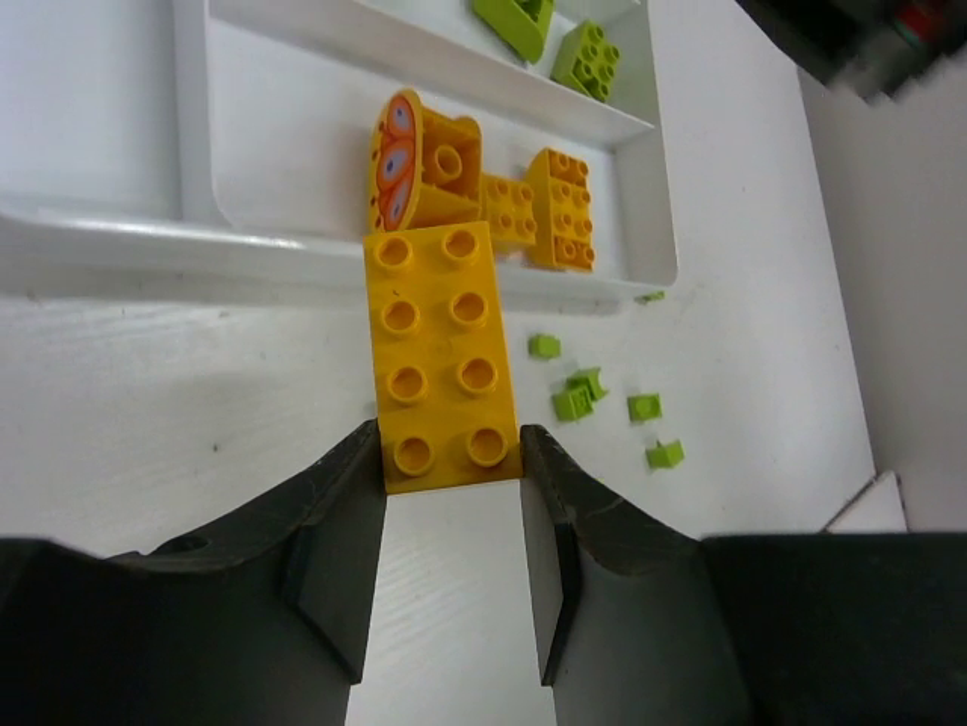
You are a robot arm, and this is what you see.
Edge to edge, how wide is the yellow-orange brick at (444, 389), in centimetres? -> ~3.0 cm
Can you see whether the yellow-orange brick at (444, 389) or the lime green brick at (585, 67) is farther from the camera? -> the lime green brick
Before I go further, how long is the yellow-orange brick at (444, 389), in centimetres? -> ~6.0 cm
